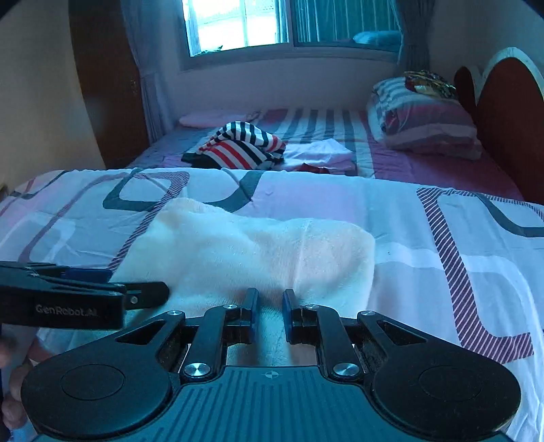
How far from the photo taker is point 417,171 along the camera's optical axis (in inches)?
32.95

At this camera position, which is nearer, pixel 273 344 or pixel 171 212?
pixel 273 344

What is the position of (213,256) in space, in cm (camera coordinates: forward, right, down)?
(16.7, -3.9, 1.5)

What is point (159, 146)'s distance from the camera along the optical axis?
1326 millimetres

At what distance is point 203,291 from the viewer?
156 millimetres

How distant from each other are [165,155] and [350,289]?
1256mm

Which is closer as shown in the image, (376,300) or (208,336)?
(208,336)

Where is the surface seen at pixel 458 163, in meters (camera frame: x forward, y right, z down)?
(0.858, 0.817, -0.315)

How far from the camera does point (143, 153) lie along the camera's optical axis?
1.265 metres

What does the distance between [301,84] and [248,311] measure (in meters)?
1.749

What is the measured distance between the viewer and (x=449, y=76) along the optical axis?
112.0 centimetres

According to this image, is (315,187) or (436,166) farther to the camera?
(436,166)

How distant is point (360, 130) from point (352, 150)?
281 mm

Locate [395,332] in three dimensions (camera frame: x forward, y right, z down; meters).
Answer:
(0.075, 0.042, 0.033)

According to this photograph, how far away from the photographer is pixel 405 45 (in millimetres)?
1085

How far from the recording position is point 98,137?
2045mm

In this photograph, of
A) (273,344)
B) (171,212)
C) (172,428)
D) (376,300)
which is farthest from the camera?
(171,212)

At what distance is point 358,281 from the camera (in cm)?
14.9

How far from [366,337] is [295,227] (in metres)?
0.111

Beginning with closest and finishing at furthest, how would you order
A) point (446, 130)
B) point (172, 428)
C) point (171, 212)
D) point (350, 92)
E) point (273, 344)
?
point (172, 428) → point (273, 344) → point (171, 212) → point (446, 130) → point (350, 92)

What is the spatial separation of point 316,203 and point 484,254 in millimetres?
194

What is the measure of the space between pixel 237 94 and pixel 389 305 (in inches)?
71.59

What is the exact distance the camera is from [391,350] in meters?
0.060
